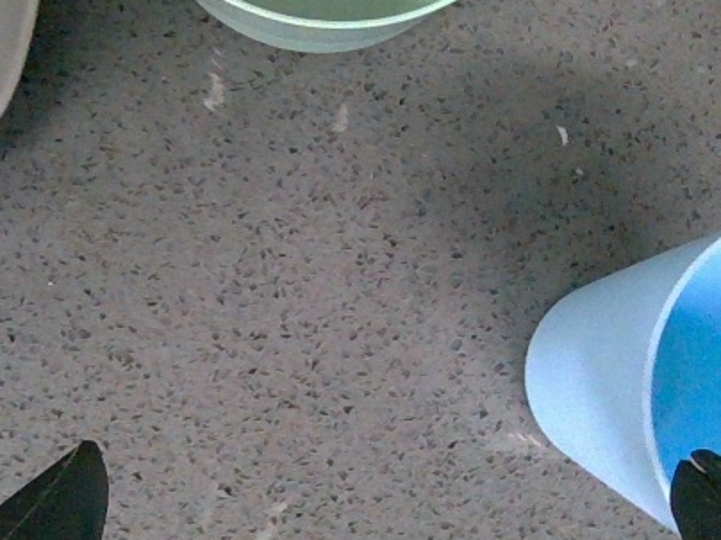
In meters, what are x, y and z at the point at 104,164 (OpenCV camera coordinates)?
(-0.074, -0.030, 0.205)

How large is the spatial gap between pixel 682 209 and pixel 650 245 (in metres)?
0.017

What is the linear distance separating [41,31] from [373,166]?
0.105m

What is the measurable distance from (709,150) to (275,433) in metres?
0.168

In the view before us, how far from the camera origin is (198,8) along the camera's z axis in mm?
215

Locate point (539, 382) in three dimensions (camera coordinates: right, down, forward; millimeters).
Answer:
(50, 32, 201)

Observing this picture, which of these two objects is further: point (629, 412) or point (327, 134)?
point (327, 134)

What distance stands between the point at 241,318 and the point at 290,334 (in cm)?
1.5

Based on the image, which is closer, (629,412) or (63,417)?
(629,412)

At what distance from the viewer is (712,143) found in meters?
0.243

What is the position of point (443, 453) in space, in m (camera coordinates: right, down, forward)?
(0.025, 0.056, 0.213)

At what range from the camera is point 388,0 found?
21.8 cm

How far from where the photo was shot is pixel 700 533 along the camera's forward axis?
0.096 metres

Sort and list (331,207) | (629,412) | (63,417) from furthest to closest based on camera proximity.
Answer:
(331,207) > (63,417) > (629,412)

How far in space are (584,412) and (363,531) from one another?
7.8 cm

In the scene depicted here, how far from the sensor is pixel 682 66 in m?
0.244

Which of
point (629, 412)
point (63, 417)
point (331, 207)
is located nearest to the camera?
point (629, 412)

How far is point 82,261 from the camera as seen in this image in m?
0.201

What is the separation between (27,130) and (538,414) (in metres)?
0.169

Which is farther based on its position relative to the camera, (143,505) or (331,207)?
(331,207)

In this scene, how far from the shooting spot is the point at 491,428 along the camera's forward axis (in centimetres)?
21.7

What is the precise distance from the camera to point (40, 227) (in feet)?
0.655

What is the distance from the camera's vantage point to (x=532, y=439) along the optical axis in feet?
0.719
